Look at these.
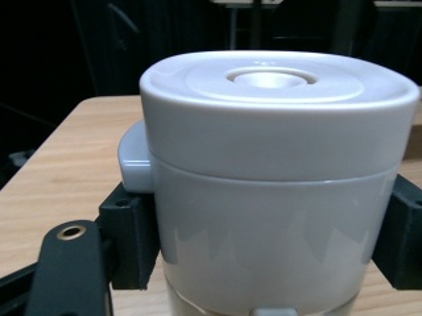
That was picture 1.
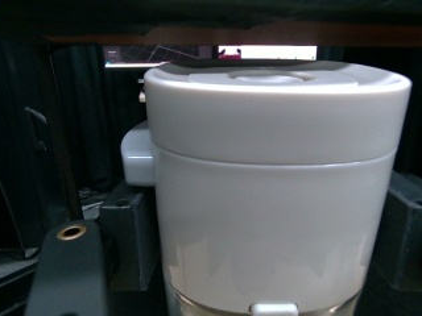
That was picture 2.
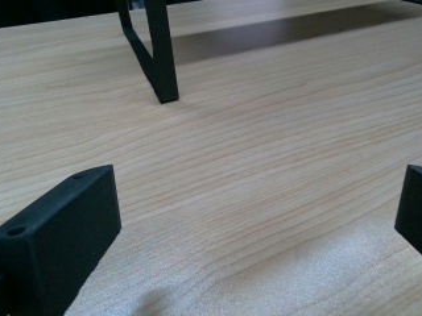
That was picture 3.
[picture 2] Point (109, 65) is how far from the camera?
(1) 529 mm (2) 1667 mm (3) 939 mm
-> 2
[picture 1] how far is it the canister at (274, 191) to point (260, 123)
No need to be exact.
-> 15 mm
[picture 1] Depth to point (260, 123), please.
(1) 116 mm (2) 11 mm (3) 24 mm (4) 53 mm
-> 4
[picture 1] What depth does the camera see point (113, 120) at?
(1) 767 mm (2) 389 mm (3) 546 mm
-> 2
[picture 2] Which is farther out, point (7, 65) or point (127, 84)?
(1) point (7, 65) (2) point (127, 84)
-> 2
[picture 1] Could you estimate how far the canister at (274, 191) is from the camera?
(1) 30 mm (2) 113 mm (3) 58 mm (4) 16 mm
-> 3
